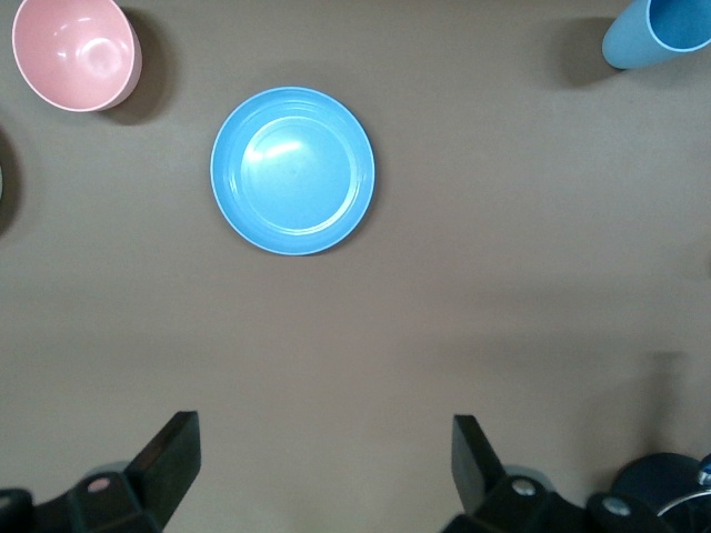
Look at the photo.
Query: Check whether the blue plate @ (292, 169) measures more than 100 millimeters from side to side.
Result: Yes.
Query: Estimate the camera's range to the blue plate @ (292, 169). In mm, please.
Result: 530 millimeters.
